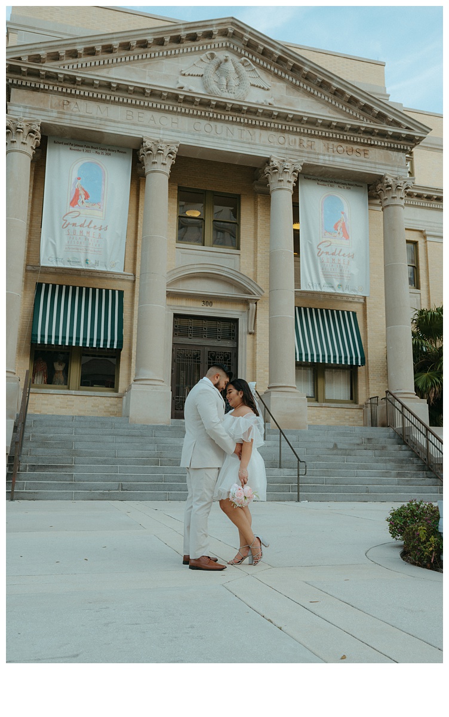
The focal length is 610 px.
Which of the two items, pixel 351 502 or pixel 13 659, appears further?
pixel 351 502

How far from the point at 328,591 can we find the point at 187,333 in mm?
16765

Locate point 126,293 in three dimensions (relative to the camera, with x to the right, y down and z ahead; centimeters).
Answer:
(-332, -222, 2059)

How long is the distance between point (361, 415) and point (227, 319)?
600 cm

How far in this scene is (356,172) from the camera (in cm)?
2102

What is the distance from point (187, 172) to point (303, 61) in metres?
5.32

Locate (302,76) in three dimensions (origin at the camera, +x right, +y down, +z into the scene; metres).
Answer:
(2.64, -9.53, 20.52)

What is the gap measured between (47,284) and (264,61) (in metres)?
10.4

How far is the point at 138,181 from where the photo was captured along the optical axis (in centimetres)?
2142

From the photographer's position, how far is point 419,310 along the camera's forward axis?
73.4 feet

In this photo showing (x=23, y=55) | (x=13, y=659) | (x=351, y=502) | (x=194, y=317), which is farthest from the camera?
(x=194, y=317)

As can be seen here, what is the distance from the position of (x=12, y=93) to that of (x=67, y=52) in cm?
209

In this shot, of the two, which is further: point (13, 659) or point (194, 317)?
point (194, 317)

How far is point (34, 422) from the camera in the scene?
15.4 meters

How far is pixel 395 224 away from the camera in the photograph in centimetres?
2094

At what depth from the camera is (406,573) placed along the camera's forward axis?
5.61 meters

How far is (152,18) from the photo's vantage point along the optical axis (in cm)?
2352

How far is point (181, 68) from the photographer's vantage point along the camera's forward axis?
19688mm

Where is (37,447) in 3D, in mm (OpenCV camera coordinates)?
(-4295, 2048, 13906)

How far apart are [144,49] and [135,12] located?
5.55 m

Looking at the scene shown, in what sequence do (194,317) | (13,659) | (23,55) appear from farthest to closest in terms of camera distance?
(194,317), (23,55), (13,659)

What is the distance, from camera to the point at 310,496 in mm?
12852

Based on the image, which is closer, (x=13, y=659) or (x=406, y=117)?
(x=13, y=659)
